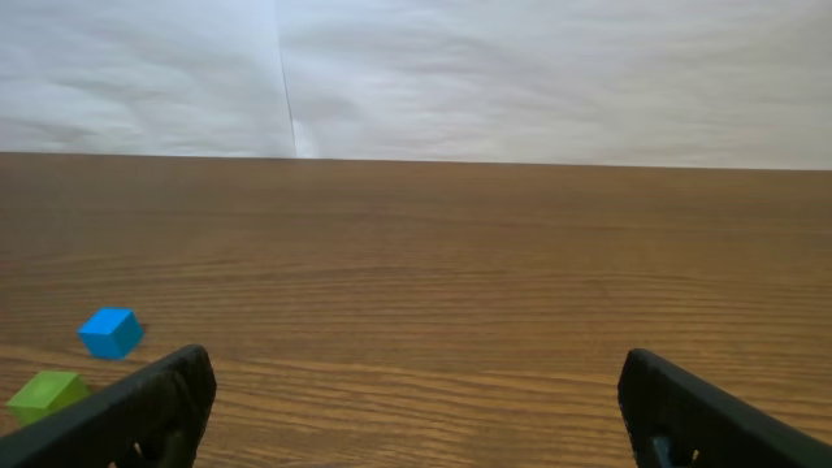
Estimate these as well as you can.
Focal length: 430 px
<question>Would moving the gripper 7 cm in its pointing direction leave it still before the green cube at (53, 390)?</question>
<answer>Yes</answer>
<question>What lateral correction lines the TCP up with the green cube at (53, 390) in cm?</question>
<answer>Left: 22.7 cm</answer>
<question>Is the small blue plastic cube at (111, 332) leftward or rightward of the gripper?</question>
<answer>Left</answer>
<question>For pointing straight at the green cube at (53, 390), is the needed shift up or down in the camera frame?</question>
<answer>Down</answer>
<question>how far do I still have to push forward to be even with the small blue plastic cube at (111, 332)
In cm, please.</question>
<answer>16.4 cm</answer>
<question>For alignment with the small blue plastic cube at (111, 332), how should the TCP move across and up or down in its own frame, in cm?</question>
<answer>Left: 22.7 cm, then down: 13.4 cm</answer>
